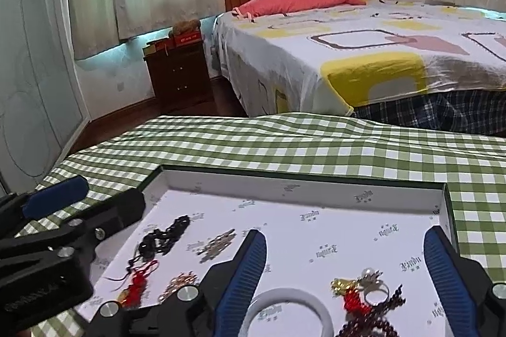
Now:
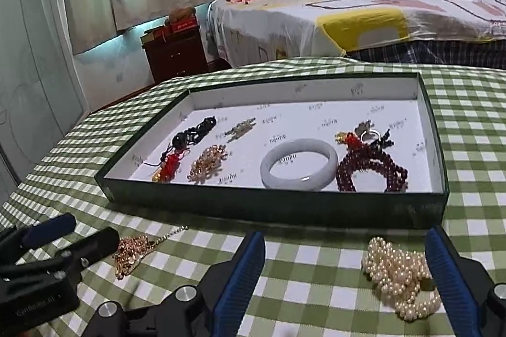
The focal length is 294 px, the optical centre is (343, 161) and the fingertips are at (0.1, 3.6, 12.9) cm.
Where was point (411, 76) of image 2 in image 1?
[434, 186]
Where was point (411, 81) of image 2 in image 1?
[433, 193]
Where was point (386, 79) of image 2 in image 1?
[402, 189]
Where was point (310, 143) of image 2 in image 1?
[299, 296]
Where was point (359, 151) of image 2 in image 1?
[360, 320]
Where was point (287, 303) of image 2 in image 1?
out of view
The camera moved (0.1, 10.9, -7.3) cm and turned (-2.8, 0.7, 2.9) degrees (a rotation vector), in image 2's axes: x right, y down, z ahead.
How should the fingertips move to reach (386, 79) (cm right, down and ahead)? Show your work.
In image 1: (402, 189)
Lens distortion: small
With the camera's turn undone = (402, 189) rotated by (2.8, -0.7, -2.9) degrees = (399, 172)
Shift in y = 172 - 79 = 93 px
Pixels from centre = 172 - 161 = 11 px
Depth = (focal length * move down - pixels from centre * move ahead) / shift = (294 * 10.9 - 11 * (-7.3)) / 93 = (3204.6 - (-80.3)) / 93 = 3284.9 / 93 = 35.3 cm
Right of the camera ≈ 5.4 cm
Down from the camera ≈ -10.2 cm
Offset = (right, down, depth) - fingertips = (5.4, -10.2, 35.3) - (0.1, 3.6, 12.9) = (5.3, -13.8, 22.4) cm
Between the fingers? no
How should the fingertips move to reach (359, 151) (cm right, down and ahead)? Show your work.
In image 1: (360, 320)
Lens distortion: too large to triangulate
Depth ≈ 25.8 cm
Right of the camera = (x - centre x) * depth / focal length = (359 - 343) * 25.8 / 294 = 1.4 cm
Down from the camera = (y - centre y) * depth / focal length = (151 - 161) * 25.8 / 294 = -0.9 cm
Offset = (right, down, depth) - fingertips = (1.4, -0.9, 25.8) - (0.1, 3.6, 12.9) = (1.3, -4.5, 12.9) cm
Between the fingers? no
